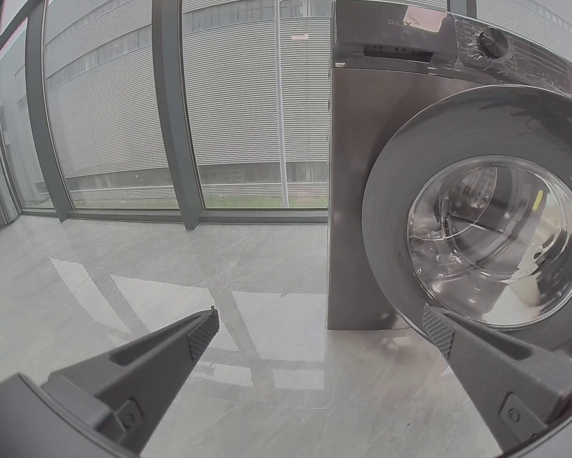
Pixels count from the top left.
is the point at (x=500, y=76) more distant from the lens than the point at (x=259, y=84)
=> No
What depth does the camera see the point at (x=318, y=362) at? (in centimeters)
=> 59.9 centimetres
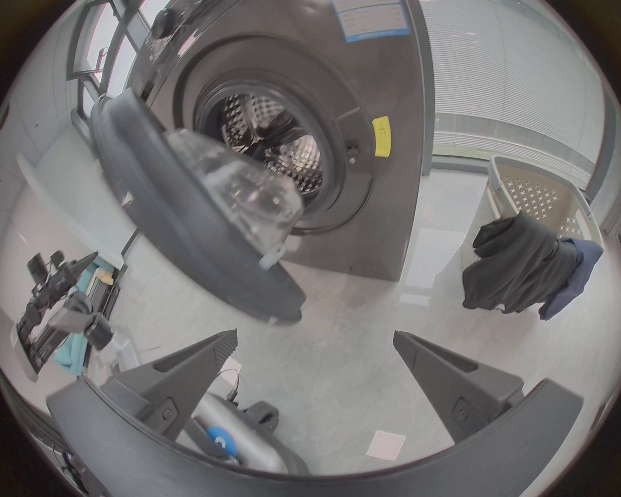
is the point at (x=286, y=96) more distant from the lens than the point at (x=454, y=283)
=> No
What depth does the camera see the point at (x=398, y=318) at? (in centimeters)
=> 47.7 centimetres
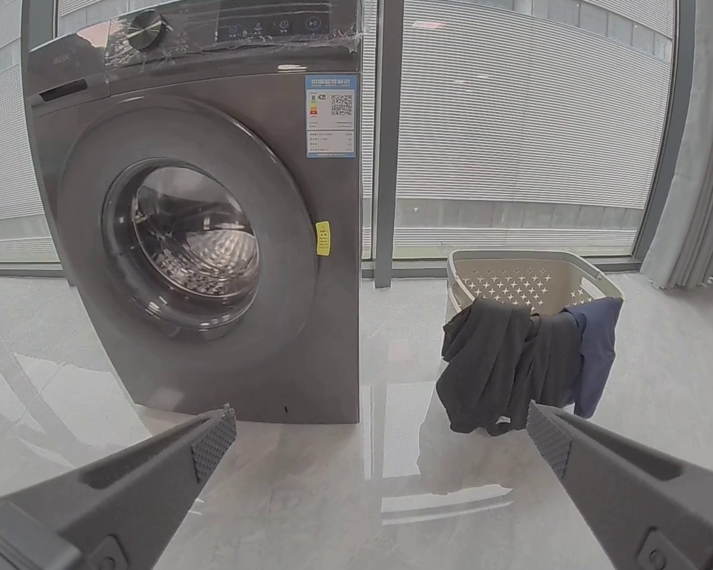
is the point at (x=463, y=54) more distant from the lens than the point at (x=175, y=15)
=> Yes
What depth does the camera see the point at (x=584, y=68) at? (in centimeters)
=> 94.0 centimetres
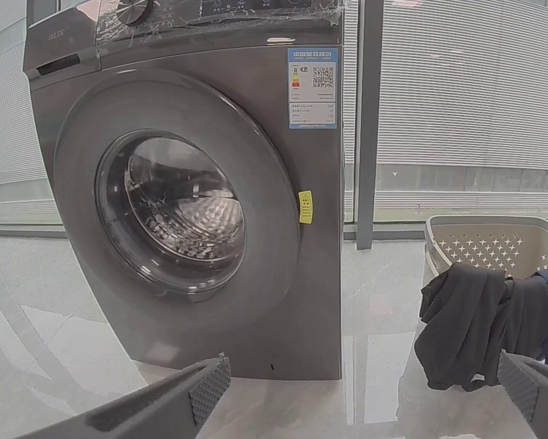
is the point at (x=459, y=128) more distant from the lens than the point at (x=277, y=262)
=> Yes
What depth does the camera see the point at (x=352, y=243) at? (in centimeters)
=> 124.6 centimetres
